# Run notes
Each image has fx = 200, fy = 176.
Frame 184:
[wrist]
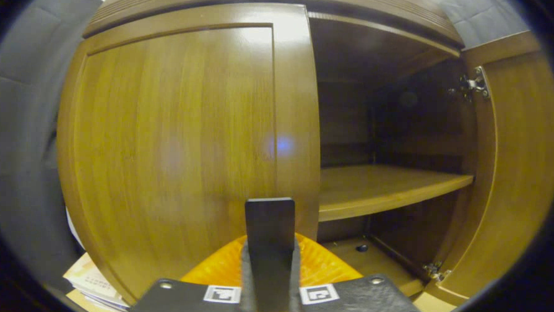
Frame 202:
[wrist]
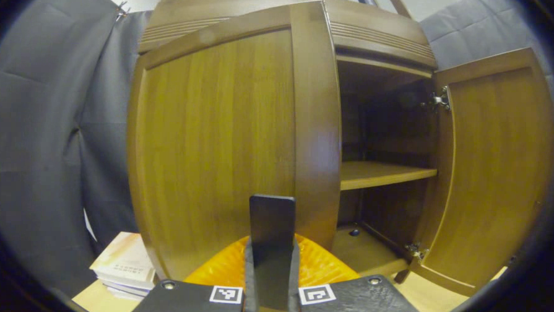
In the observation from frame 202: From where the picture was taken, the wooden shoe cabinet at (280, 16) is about 81mm away.
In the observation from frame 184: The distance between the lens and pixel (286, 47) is 74mm.
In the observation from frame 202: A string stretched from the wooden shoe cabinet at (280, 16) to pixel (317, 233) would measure 132mm.
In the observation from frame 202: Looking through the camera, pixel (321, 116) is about 87mm away.
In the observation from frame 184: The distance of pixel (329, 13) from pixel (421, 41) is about 70mm.
